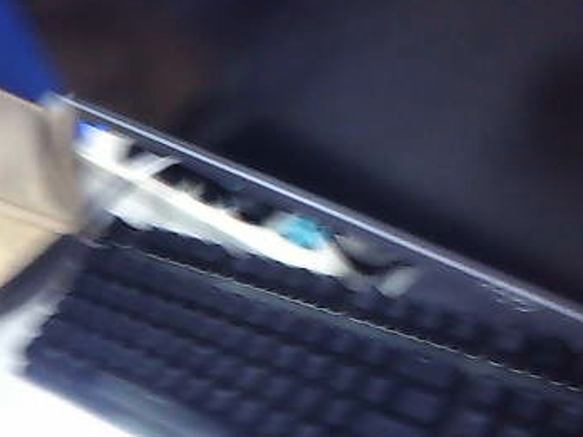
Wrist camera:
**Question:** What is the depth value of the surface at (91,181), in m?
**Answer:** Approx. 0.603 metres

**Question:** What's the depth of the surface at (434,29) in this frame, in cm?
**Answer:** Approx. 24.4 centimetres

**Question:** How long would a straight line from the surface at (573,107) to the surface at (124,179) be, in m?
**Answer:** Approx. 0.415 metres

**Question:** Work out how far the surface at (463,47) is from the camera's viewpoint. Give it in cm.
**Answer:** Approx. 24.1 centimetres

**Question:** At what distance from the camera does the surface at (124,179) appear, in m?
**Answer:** Approx. 0.589 metres

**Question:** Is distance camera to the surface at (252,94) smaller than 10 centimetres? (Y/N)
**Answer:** N

